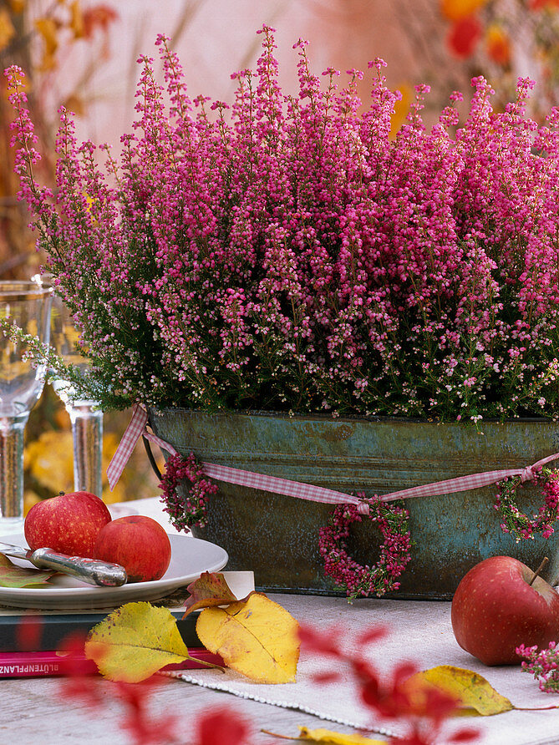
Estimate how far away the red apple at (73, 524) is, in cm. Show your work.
Edge pixels: (24, 521), (110, 521)
True span ≈ 6.2 cm
Span in the image = 110 - 24 = 86 px
Focal length ≈ 3060 px
Distance from the camera = focal length * true span / span in the image = 3060 * 6.2 / 86 = 220.6 cm
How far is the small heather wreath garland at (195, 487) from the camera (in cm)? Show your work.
Edge pixels: (189, 453), (189, 531)
True span ≈ 5.9 cm
Span in the image = 531 - 453 = 78 px
Distance from the camera = focal length * true span / span in the image = 3060 * 5.9 / 78 = 231.5 cm
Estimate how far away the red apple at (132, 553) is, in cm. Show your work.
Edge pixels: (93, 550), (171, 549)
True span ≈ 5.5 cm
Span in the image = sqrt((171 - 93)^2 + (550 - 549)^2) = 78 px
Distance from the camera = focal length * true span / span in the image = 3060 * 5.5 / 78 = 215.8 cm
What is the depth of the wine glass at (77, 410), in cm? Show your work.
Edge pixels: (50, 274), (96, 495)
True span ≈ 18.3 cm
Span in the image = sqrt((96 - 50)^2 + (495 - 274)^2) = 226 px
Distance from the camera = focal length * true span / span in the image = 3060 * 18.3 / 226 = 247.8 cm
